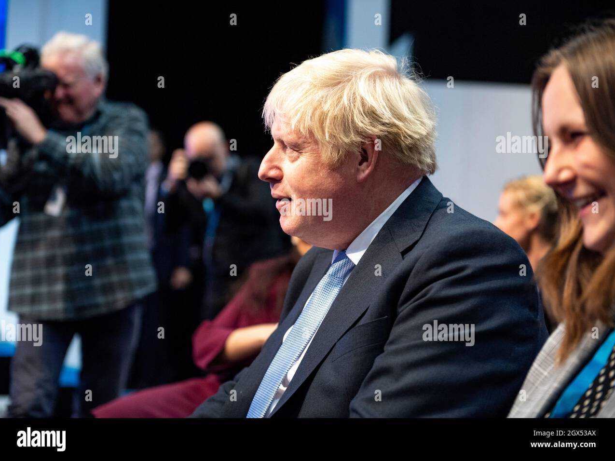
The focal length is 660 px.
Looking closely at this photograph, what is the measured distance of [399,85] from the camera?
153 cm

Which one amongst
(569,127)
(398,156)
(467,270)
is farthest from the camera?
(398,156)

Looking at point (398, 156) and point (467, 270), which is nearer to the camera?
point (467, 270)

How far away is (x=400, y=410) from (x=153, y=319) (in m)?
4.04

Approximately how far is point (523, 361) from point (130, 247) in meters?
2.01

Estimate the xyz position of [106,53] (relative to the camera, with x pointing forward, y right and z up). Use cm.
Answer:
(559, -170, 150)

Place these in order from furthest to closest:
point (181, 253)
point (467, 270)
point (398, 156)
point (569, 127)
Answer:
point (181, 253)
point (398, 156)
point (467, 270)
point (569, 127)

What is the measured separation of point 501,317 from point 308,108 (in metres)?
0.61

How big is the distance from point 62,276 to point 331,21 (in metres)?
3.73

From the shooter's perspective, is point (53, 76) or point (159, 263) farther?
point (159, 263)

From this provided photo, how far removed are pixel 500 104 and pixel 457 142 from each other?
394 millimetres

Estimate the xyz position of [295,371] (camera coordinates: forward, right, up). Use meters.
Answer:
(1.45, -0.03, -0.31)

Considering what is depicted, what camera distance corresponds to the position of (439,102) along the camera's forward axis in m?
4.47

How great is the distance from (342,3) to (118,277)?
338cm

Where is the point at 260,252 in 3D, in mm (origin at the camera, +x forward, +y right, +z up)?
(4039, -286, -137)

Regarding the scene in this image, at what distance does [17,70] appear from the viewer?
2.63 m

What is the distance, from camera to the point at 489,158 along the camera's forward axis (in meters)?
4.36

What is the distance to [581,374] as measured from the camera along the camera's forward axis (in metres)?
1.08

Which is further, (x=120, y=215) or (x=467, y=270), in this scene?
(x=120, y=215)

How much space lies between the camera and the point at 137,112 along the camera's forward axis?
2956 mm

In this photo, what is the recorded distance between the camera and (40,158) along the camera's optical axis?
265 cm

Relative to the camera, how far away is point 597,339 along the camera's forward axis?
1.07 meters

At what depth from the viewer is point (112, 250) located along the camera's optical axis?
2819 millimetres
